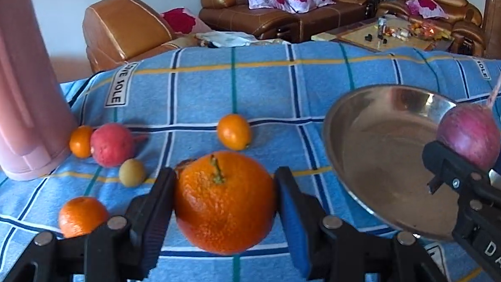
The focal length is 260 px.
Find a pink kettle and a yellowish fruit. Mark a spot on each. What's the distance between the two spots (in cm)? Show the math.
Pink kettle: pixel (6, 86), depth ≈ 16.1 cm
Yellowish fruit: pixel (132, 172), depth ≈ 23.3 cm
Difference in the image plane ≈ 12.6 cm
Depth difference = 23.3 - 16.1 = 7.2 cm
Distance = √(difference in the image plane² + depth difference²) = √(12.6² + 7.2²) = 14.5 cm
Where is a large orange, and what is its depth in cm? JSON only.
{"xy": [224, 202], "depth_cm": 9.5}
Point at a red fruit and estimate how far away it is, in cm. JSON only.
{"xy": [112, 144], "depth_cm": 24.8}
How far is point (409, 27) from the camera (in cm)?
154.8
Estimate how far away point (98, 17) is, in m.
1.138
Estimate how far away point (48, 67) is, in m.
0.260
